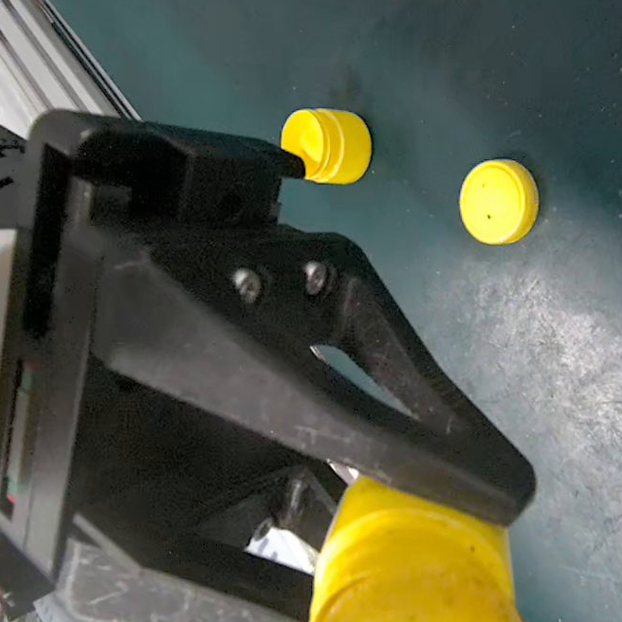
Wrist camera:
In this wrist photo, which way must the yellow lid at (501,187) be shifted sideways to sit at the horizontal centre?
Left
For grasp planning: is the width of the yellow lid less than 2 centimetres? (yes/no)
No
